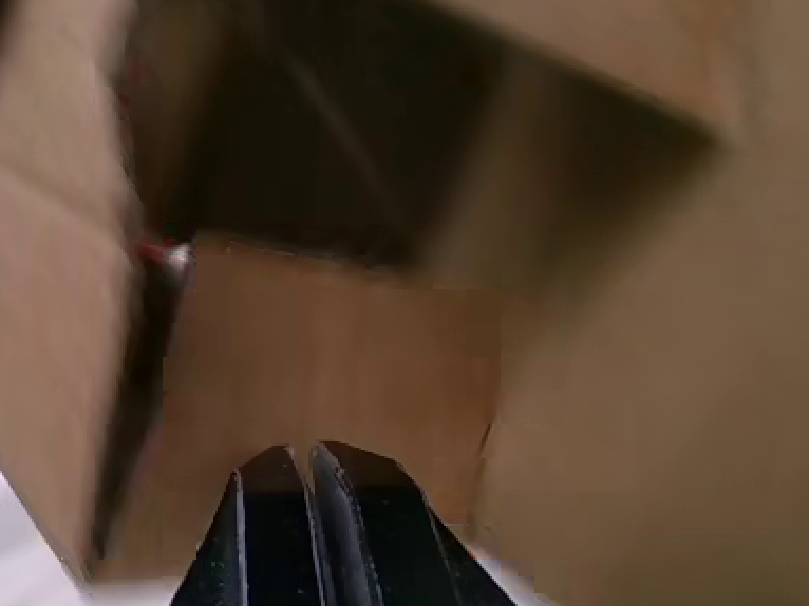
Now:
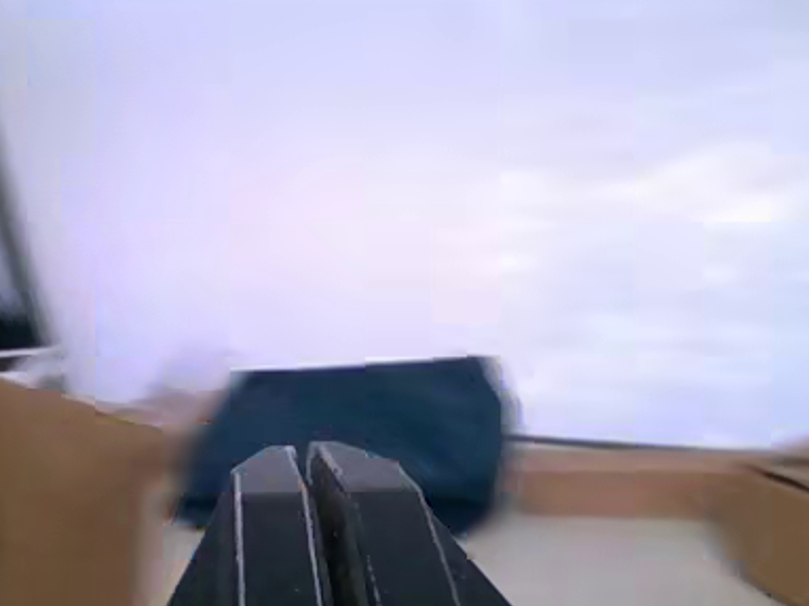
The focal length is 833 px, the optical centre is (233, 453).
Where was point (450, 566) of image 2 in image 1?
on the gripper
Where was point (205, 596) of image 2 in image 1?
on the gripper
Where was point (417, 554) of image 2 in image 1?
on the gripper
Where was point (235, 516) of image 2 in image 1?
on the gripper
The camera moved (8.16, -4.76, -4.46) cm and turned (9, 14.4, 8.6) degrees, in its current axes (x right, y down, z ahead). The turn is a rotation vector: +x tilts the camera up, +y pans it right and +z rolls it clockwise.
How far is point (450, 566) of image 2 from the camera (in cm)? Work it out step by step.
Same point in image 1: it moves with the camera, so can't triangulate
Depth ~ 7.1 cm
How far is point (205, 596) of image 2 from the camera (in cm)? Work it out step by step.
Same point in image 1: it moves with the camera, so can't triangulate
Depth ~ 7.0 cm
